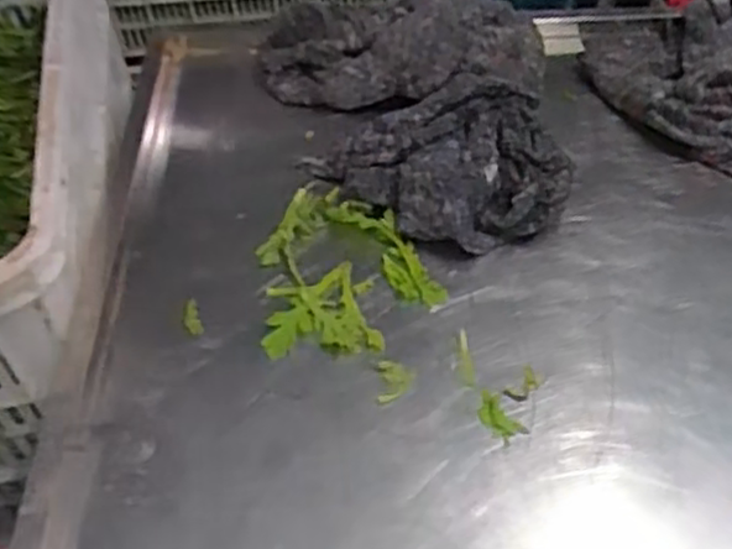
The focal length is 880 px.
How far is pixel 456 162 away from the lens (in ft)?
2.182

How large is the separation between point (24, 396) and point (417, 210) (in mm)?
315

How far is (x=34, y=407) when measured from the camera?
0.678 metres

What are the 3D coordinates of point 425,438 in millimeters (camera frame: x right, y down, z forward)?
(39, 106, 563)

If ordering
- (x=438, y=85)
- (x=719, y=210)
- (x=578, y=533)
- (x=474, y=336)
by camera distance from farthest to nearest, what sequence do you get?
(x=438, y=85), (x=719, y=210), (x=474, y=336), (x=578, y=533)

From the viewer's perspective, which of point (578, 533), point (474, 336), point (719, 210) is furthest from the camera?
point (719, 210)

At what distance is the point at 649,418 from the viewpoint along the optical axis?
0.558 meters

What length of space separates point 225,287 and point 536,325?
9.24 inches

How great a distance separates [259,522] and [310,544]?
36mm

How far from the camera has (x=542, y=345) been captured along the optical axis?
0.604 m

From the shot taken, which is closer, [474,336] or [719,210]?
[474,336]

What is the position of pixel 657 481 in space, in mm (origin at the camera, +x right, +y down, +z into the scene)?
(181, 129, 527)

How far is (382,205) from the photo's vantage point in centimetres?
69.2

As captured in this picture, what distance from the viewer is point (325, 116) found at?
2.611 feet

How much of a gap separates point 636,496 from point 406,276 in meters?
0.234

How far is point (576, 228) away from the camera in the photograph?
676mm

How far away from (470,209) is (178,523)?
0.984 ft

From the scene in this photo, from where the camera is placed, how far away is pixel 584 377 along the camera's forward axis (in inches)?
22.97

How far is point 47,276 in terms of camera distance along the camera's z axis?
602mm

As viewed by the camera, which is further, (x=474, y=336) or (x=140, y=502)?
(x=474, y=336)

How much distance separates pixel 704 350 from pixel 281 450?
0.296 meters

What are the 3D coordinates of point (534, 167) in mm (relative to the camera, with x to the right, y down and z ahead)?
(128, -81, 656)
